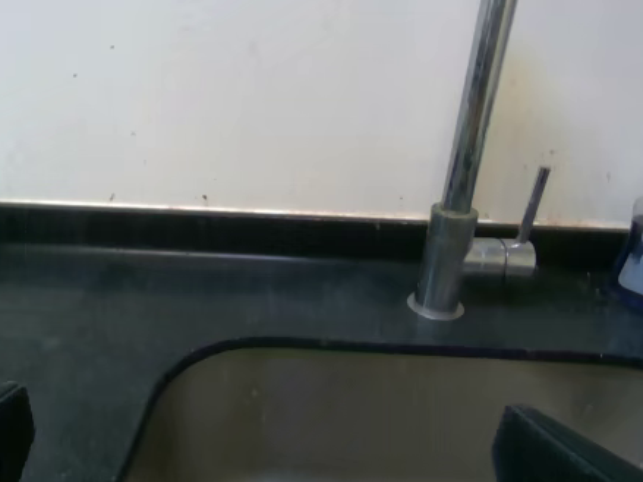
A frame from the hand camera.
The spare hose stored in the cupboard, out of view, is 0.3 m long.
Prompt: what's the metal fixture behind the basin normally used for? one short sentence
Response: It's a faucet, used to run water into the sink.

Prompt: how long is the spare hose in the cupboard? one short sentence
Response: The spare hose is 0.3 m long.

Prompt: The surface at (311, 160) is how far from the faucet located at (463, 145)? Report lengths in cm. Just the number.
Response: 15.8

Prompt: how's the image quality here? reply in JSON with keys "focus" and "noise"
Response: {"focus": "slightly soft", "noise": "some visible grain"}

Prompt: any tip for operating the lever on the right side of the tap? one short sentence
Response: Grip the thin lever lightly and move it slowly, without forcing it past its stops.

